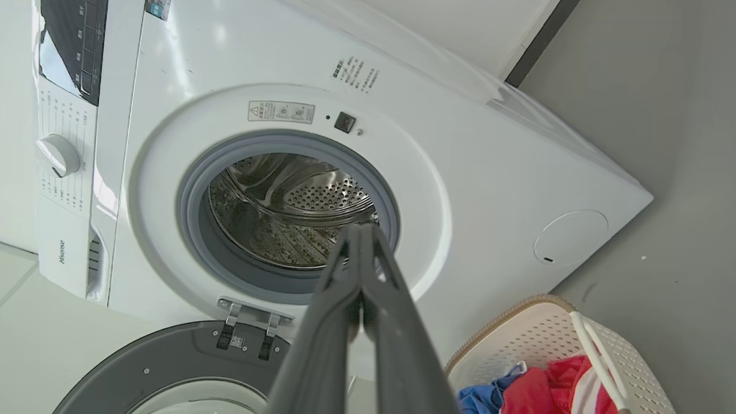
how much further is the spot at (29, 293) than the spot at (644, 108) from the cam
Depth difference is 54.9 centimeters.
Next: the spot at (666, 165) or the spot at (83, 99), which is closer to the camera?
The spot at (83, 99) is closest.
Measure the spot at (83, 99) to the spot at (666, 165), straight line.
I get 82.1 centimeters.
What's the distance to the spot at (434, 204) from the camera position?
It's roughly 52.8 centimeters from the lens.
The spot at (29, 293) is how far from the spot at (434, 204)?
Somewhere around 148.3 centimeters.
